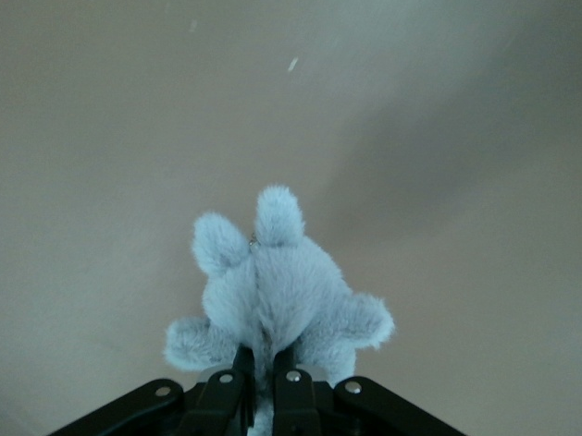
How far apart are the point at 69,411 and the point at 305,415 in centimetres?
39.6

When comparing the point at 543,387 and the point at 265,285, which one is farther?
the point at 543,387

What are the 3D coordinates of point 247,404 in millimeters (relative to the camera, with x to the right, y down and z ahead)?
(-15, 64, 123)

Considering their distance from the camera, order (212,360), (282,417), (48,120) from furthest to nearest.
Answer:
(48,120)
(212,360)
(282,417)

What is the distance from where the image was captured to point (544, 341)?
1.092 ft

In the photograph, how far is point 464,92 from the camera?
0.947ft

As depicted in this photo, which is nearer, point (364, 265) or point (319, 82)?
point (319, 82)

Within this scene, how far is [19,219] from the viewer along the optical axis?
0.327m

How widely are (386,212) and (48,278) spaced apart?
322 millimetres

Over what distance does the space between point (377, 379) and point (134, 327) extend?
0.241 meters

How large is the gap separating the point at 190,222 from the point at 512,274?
294mm

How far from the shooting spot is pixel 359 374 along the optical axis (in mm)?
344

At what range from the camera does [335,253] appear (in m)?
0.323

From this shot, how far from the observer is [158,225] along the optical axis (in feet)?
1.059

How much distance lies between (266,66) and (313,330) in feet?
0.742

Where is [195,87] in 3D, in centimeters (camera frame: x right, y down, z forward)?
(-7.9, -10.9, 29.7)

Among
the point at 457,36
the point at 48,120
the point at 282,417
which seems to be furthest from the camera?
the point at 48,120

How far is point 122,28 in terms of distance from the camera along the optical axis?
0.948 ft

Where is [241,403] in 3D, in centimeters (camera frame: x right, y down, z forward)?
(-1.5, 5.7, 10.9)

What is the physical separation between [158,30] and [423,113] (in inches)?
8.91

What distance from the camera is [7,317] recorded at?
349mm

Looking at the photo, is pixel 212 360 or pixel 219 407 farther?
pixel 212 360

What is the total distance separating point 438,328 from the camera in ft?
1.100
